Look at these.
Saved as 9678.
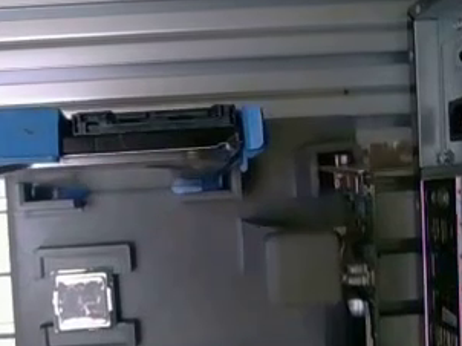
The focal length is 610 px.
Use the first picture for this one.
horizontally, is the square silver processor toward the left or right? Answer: left
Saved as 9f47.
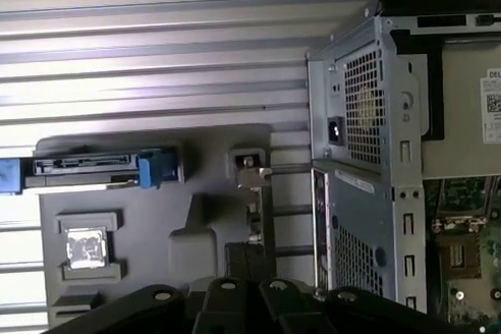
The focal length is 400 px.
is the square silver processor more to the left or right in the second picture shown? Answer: left
